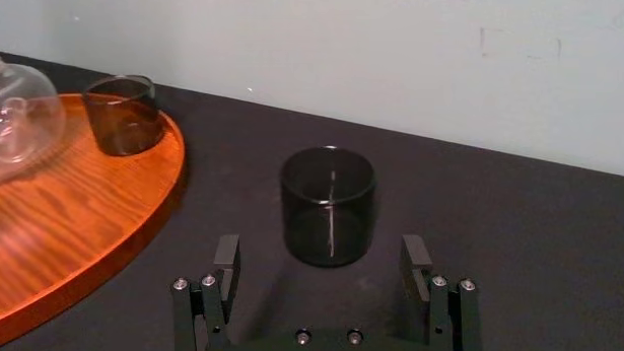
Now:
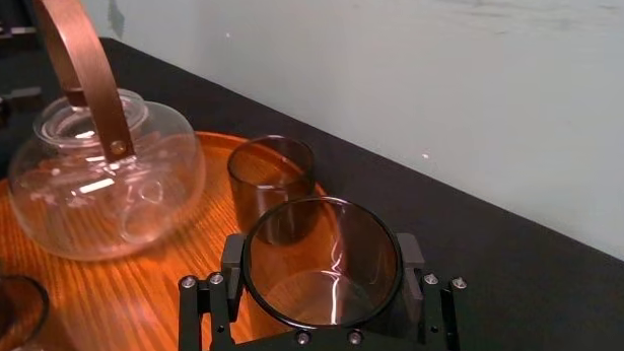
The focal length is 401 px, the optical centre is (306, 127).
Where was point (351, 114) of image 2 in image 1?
[191, 67]
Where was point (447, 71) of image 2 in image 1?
[249, 18]
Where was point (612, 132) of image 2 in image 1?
[348, 41]
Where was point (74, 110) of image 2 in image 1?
out of view
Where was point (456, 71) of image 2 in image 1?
[254, 17]
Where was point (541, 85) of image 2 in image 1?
[305, 18]
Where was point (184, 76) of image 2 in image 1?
[37, 64]
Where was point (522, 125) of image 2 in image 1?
[301, 48]
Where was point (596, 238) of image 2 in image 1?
[358, 119]
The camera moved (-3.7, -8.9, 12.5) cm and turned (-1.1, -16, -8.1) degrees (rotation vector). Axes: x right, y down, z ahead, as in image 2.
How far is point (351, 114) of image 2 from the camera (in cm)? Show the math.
In image 1: (191, 67)
Lens distortion: small
With the camera's turn undone = (191, 67) rotated by (1.1, 16, 8.1) degrees = (315, 54)
Disparity in y = 54 - 114 = -60 px
Pixels from centre = 54 - 127 = -73 px
Depth = (focal length * move down - pixels from centre * move ahead) / disparity = (401 * (-8.9) - (-73) * 12.5) / (-60) = (-3568.9 - (-912.5)) / (-60) = -2656.4 / (-60) = 44.3 cm
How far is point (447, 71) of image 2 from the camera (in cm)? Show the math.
In image 1: (249, 18)
Lens distortion: small
With the camera's turn undone = (249, 18) rotated by (1.1, 16, 8.1) degrees = (378, 10)
Disparity in x = 378 - 447 = -69 px
Pixels from centre = 378 - 306 = 72 px
Depth = (focal length * move right - pixels from centre * move ahead) / disparity = (401 * (-3.7) - 72 * 12.5) / (-69) = (-1483.7 - 900) / (-69) = -2383.7 / (-69) = 34.5 cm
